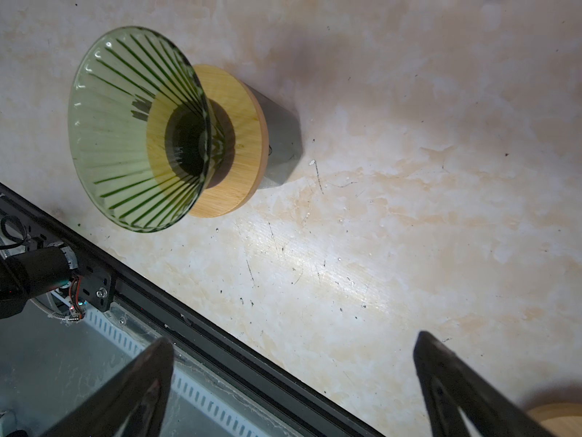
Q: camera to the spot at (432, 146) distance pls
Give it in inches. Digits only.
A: 9
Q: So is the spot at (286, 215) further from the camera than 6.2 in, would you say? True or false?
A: True
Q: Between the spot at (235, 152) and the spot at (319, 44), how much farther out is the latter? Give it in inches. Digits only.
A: 3
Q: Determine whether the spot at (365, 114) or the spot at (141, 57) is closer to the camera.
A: spot at (141, 57)
